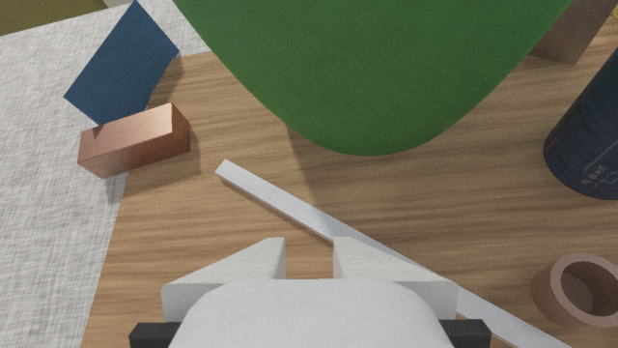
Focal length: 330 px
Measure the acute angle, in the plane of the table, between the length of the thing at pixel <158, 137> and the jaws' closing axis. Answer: approximately 13 degrees
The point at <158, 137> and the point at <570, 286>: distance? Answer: approximately 31.8cm
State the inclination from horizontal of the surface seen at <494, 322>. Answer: approximately 0 degrees
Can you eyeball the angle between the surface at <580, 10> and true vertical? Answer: approximately 0 degrees
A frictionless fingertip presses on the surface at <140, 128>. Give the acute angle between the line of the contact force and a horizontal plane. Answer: approximately 90 degrees
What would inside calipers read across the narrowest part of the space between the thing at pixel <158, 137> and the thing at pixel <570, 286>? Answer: approximately 28.5cm
